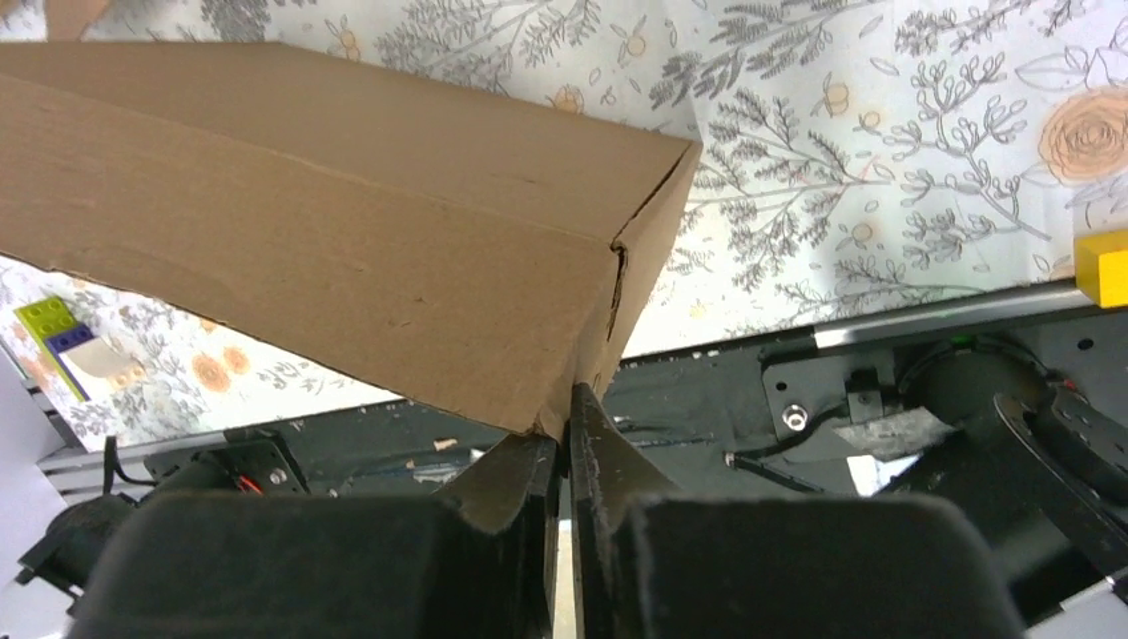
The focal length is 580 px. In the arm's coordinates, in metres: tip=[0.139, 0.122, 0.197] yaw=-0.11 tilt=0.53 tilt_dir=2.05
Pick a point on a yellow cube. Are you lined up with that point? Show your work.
Yellow cube: at (1098, 249)
Going straight down, the gripper lands at: (680, 214)
Gap right in the picture ≈ 0.185 m
Gap up in the picture ≈ 0.002 m
Picture right, in the arm's axes = (cos(yaw), sin(yaw)) = (cos(-0.11), sin(-0.11)) = (0.994, -0.110)
Picture up, in the arm's axes = (-sin(yaw), cos(yaw)) = (0.110, 0.994)
Move = gap right · picture right + gap up · picture up = 0.185 · (0.994, -0.110) + 0.002 · (0.110, 0.994) = (0.184, -0.018) m
New position = tip + move = (0.139, 0.122) + (0.184, -0.018) = (0.323, 0.104) m
Distance to move = √(0.184² + (-0.018)²) = 0.185 m
Lined up (within 0.02 m)? 0.185 ≥ 0.02, so no
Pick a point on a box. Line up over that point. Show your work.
Box: at (413, 225)
Going straight down, the gripper lands at: (680, 214)
Gap right in the picture ≈ -0.043 m
Gap up in the picture ≈ 0.042 m
Picture right, in the arm's axes = (cos(yaw), sin(yaw)) = (cos(-0.11), sin(-0.11)) = (0.994, -0.110)
Picture up, in the arm's axes = (-sin(yaw), cos(yaw)) = (0.110, 0.994)
Move = gap right · picture right + gap up · picture up = -0.043 · (0.994, -0.110) + 0.042 · (0.110, 0.994) = (-0.038, 0.046) m
New position = tip + move = (0.139, 0.122) + (-0.038, 0.046) = (0.101, 0.168) m
Distance to move = √((-0.038)² + 0.046²) = 0.060 m
Lined up to begin with (within 0.02 m)? 0.060 ≥ 0.02, so no
